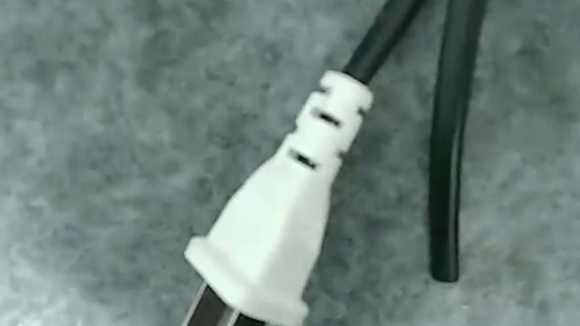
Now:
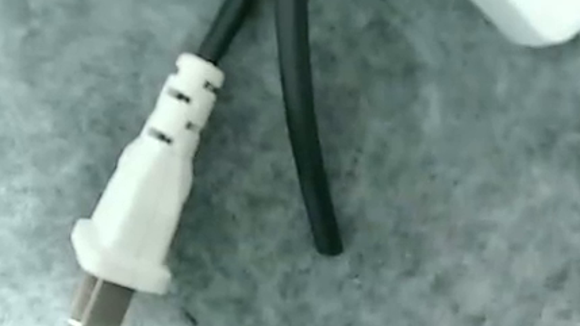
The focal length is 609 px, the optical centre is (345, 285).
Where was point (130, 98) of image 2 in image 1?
[256, 110]
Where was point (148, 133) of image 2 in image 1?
[286, 154]
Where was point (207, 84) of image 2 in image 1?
[358, 108]
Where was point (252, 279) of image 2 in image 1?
[359, 302]
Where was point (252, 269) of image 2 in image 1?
[361, 293]
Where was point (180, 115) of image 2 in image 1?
[329, 140]
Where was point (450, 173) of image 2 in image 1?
[575, 205]
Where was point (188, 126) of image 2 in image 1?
[335, 151]
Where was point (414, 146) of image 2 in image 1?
[543, 177]
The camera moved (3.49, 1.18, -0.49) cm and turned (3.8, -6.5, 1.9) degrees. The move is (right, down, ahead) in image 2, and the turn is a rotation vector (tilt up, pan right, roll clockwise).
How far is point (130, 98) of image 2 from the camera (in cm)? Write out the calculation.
Same point in image 1: (256, 110)
Lens distortion: small
With the camera's turn undone = (256, 110) rotated by (-3.8, 6.5, -1.9) degrees = (322, 156)
Shift in x = 322 - 130 = 192 px
Pixels from centre = 322 - 345 = -23 px
Depth = (focal length · move right - pixels from centre · move ahead) / shift = (609 · 3.49 - (-23) · (-0.49)) / 192 = (2125.41 - 11.27) / 192 = 2114.14 / 192 = 11.0 cm
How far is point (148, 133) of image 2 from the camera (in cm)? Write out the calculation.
Same point in image 1: (286, 154)
Lens distortion: small
With the camera's turn undone = (286, 154) rotated by (-3.8, 6.5, -1.9) degrees = (352, 197)
Shift in x = 352 - 148 = 204 px
Pixels from centre = 352 - 345 = 7 px
Depth = (focal length · move right - pixels from centre · move ahead) / shift = (609 · 3.49 - 7 · (-0.49)) / 204 = (2125.41 - (-3.43)) / 204 = 2128.84 / 204 = 10.4 cm
